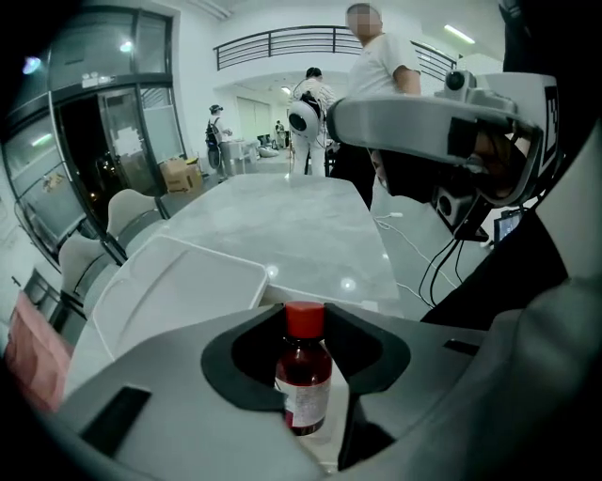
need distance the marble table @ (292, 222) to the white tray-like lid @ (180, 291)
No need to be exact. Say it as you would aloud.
Three hundred seventeen millimetres.

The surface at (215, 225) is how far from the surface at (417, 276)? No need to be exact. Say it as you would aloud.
One thousand seven hundred twenty-seven millimetres.

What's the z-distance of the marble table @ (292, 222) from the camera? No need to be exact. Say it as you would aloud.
Four hundred two millimetres.

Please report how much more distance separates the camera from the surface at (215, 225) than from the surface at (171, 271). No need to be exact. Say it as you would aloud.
One hundred forty-one millimetres.

